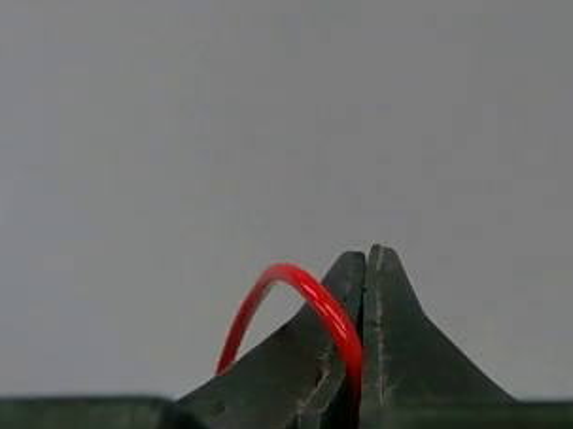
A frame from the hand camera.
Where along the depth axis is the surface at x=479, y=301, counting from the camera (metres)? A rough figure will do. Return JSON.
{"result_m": 0.44}
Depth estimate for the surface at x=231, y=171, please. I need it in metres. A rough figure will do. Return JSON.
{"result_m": 0.53}
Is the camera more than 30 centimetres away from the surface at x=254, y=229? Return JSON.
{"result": true}
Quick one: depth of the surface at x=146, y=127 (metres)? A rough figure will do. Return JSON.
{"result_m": 0.57}
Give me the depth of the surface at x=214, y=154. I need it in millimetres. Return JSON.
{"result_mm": 535}
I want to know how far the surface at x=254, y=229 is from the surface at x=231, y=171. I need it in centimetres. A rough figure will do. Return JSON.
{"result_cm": 5}
